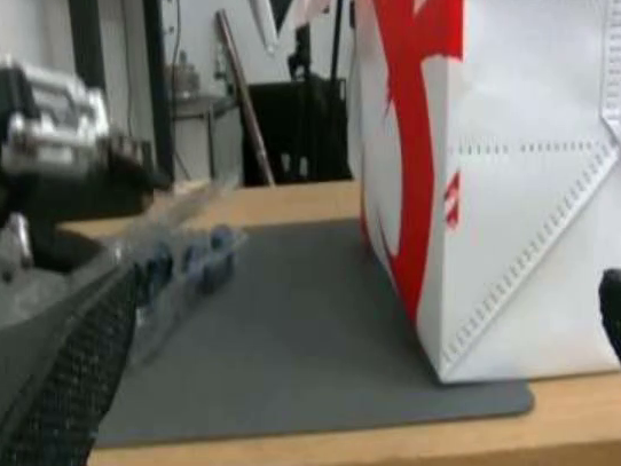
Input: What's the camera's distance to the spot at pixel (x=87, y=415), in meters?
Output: 0.099 meters
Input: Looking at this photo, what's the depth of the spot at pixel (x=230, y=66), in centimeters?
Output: 277.5 centimeters
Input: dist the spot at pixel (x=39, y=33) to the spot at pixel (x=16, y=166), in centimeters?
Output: 89.4 centimeters
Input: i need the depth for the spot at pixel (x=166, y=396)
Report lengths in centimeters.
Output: 30.5 centimeters
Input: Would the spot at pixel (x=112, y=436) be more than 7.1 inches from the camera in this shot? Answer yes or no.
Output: yes
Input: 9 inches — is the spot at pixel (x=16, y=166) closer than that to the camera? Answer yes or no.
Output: no
